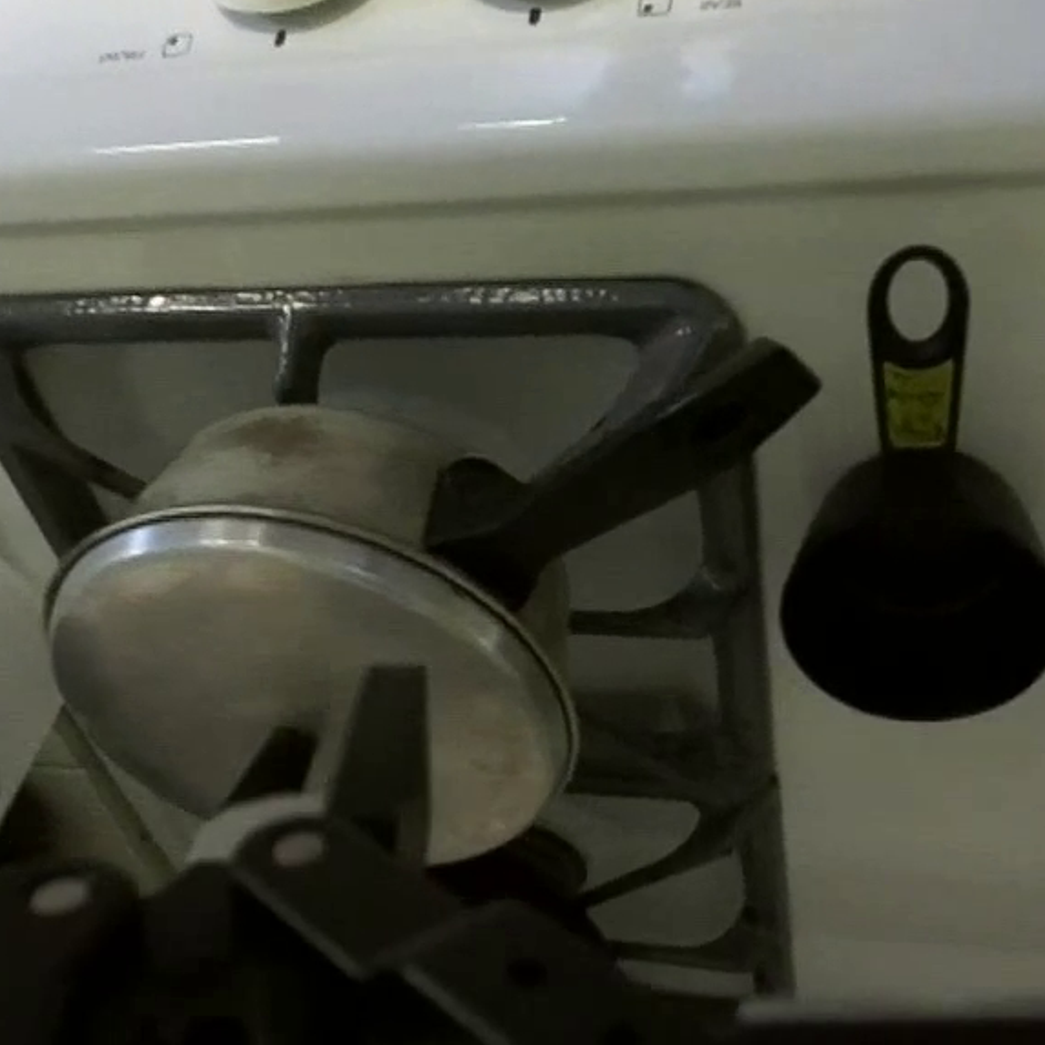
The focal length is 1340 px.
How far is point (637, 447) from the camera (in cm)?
31.7
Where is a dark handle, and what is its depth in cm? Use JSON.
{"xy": [675, 445], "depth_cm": 31.5}
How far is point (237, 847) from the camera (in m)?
0.12
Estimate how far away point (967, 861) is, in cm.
54.1
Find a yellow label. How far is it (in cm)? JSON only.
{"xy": [920, 391], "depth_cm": 34.0}
